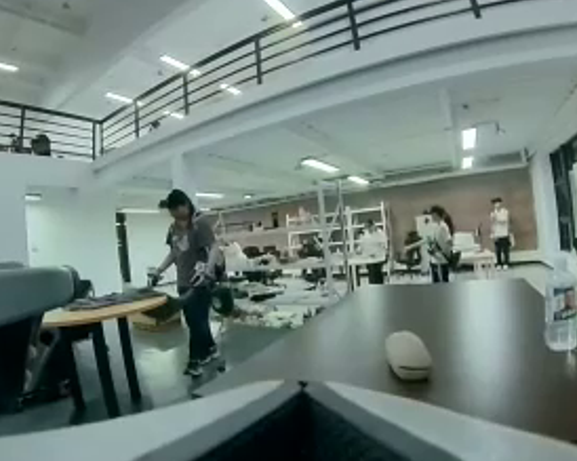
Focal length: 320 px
The point at [348, 342] or the point at [377, 7], farther from camera? The point at [377, 7] sits farther back.
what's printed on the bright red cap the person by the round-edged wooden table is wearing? The cap isn't bright red, it's dark.
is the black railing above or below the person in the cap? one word Above
Depth of the point at [483, 106] from the viewer, in cm? Looks like 387 centimeters.
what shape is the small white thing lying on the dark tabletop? Rounded, elongated oval
Camera distance of the table seen at [531, 390], in cm? It's about 43 centimeters away.
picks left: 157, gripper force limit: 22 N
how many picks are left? 157 picks
